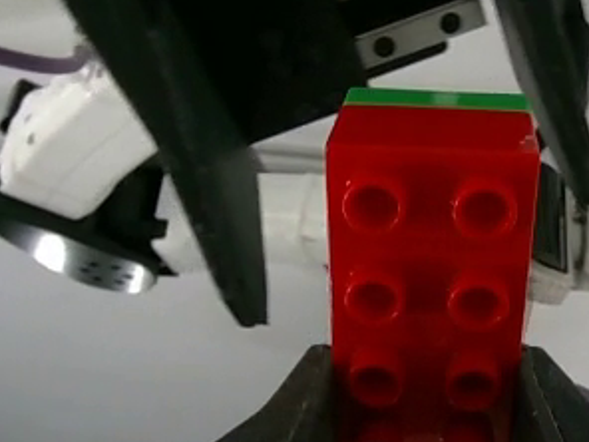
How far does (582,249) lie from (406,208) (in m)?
0.408

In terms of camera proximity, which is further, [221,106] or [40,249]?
[40,249]

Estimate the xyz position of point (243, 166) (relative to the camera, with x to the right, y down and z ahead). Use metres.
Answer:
(-0.012, -0.013, 0.198)

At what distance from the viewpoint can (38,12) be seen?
0.916m

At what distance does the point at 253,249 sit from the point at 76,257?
0.360 metres

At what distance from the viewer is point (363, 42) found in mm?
218

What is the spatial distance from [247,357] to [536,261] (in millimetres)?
1009

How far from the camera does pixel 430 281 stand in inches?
4.74

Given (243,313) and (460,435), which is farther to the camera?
(243,313)

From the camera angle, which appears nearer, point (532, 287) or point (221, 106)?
point (221, 106)

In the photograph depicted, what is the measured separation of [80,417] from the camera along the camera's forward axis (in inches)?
68.98

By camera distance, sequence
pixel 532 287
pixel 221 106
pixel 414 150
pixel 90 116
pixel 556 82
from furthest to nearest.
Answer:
pixel 532 287 > pixel 90 116 > pixel 221 106 > pixel 556 82 > pixel 414 150

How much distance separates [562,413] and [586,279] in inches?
16.53

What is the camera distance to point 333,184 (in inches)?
4.66

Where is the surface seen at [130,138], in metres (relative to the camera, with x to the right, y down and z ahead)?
(-0.082, -0.042, 0.429)

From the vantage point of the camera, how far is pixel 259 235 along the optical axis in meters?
0.187

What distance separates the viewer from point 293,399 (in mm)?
114

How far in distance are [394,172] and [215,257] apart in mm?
61

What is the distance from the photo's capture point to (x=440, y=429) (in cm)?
13.1

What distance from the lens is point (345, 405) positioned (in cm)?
13.2

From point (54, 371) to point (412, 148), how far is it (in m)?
1.571

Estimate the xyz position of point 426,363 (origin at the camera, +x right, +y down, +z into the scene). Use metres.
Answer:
(0.022, 0.023, 0.127)

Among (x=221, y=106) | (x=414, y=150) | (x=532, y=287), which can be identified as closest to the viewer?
(x=414, y=150)
